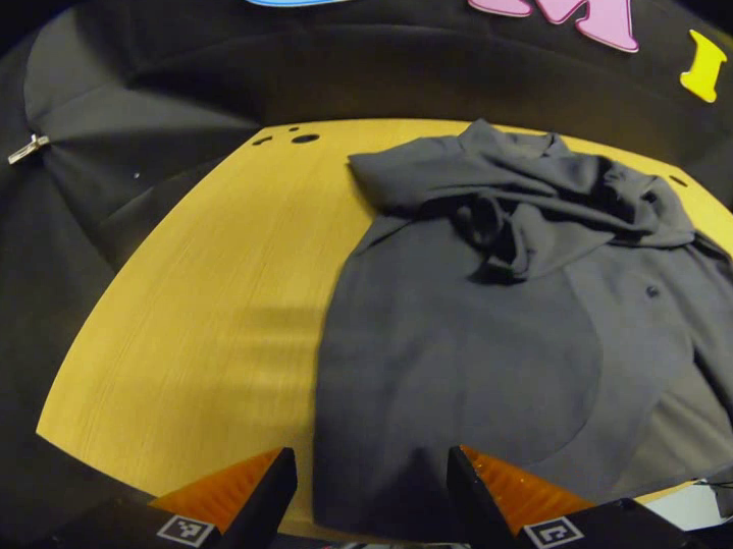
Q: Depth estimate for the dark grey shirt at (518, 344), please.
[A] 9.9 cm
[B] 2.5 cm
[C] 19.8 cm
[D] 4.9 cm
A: [C]
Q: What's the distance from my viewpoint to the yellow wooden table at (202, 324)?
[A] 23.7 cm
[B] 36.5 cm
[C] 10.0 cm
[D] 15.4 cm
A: [A]
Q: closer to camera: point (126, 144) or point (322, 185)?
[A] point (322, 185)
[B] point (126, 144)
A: [A]
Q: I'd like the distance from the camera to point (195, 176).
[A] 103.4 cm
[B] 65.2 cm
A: [B]
